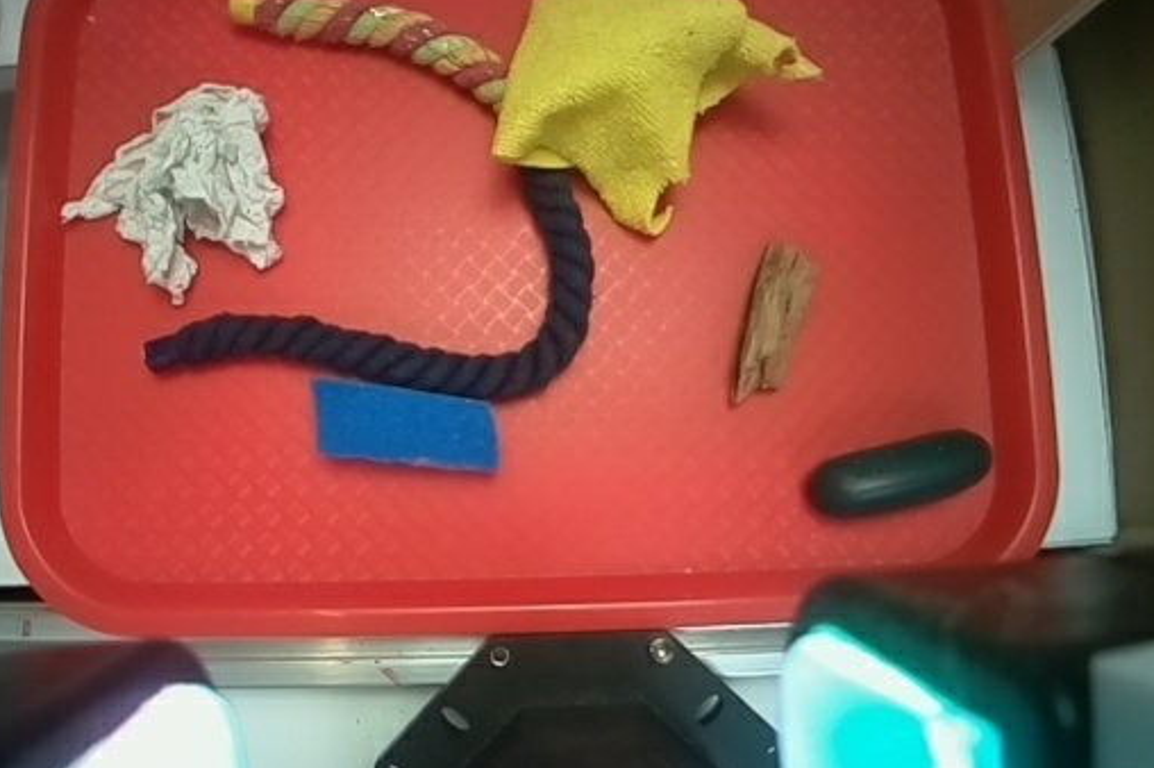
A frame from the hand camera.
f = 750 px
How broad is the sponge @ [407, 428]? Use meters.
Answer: 0.029 meters.
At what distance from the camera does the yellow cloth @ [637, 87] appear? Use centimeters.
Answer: 26.4 centimeters.
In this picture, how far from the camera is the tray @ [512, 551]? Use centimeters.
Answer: 29.7 centimeters.
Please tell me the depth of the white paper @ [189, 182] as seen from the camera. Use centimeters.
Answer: 28.1 centimeters.
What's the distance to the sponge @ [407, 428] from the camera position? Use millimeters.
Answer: 287 millimeters.
